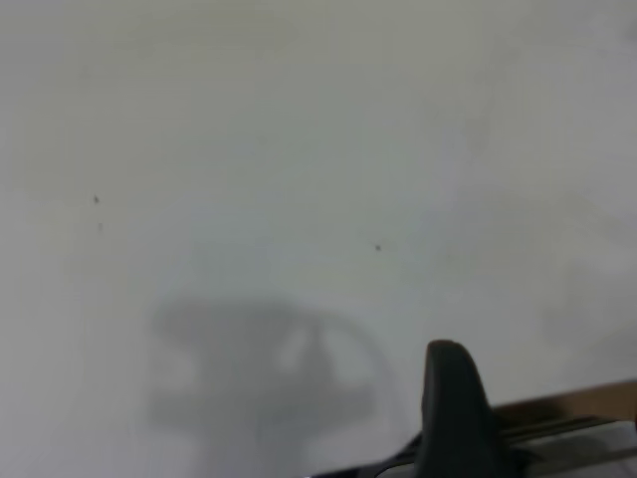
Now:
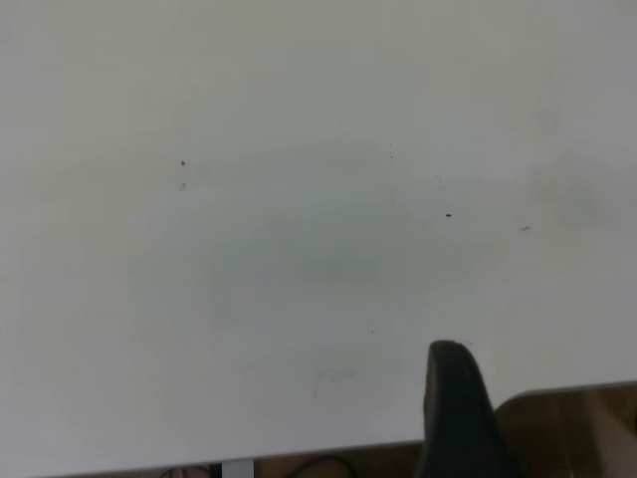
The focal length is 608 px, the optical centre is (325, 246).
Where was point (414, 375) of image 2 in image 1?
[344, 411]
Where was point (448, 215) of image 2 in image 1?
[374, 246]
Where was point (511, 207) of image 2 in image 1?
[433, 235]
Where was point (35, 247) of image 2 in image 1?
out of view
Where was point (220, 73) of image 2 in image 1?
[120, 81]
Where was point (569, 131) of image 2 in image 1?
[491, 148]
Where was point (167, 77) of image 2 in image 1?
[58, 87]
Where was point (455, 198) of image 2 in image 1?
[380, 227]
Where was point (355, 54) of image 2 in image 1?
[273, 54]
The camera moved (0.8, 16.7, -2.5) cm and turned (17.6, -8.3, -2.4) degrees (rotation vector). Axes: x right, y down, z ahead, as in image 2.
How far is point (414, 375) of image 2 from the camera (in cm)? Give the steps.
Match in image 1: (344, 411)
Lens distortion: small
Without the rotation = (344, 411) rotated by (-17.6, 8.3, 2.4) degrees = (431, 645)
Parallax in y = 645 - 375 = 270 px
Pixels from centre = 645 - 246 = 399 px
Depth = (focal length × move down - pixels from centre × move ahead) / parallax = (608 × 16.7 - 399 × (-2.5)) / 270 = (10153.6 - (-997.5)) / 270 = 11151.1 / 270 = 41.3 cm
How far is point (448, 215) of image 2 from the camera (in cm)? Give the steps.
Match in image 1: (374, 246)
Lens distortion: small
Without the rotation = (374, 246) rotated by (-17.6, 8.3, 2.4) degrees = (466, 446)
Parallax in y = 446 - 215 = 231 px
Pixels from centre = 446 - 246 = 200 px
Depth = (focal length × move down - pixels from centre × move ahead) / parallax = (608 × 16.7 - 200 × (-2.5)) / 231 = (10153.6 - (-500)) / 231 = 10653.6 / 231 = 46.1 cm
